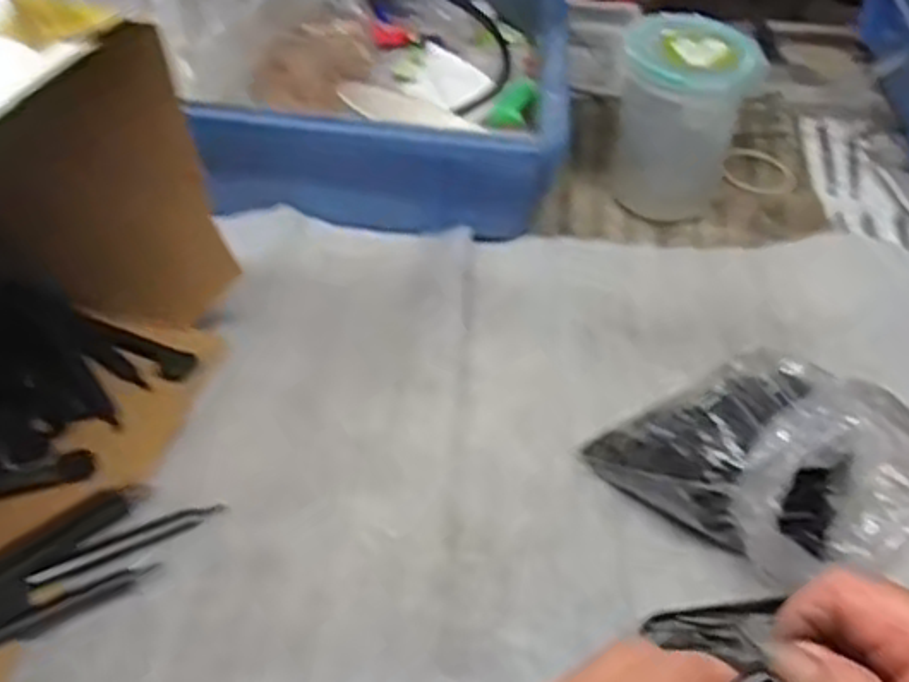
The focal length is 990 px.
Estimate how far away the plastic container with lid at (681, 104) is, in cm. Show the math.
Edge pixels: (681, 13), (681, 221)
Actual span: about 12.6 cm
Apparent span = 221 - 13 = 208 px
Distance = focal length * actual span / apparent span = 990 * 12.6 / 208 = 60.0 cm
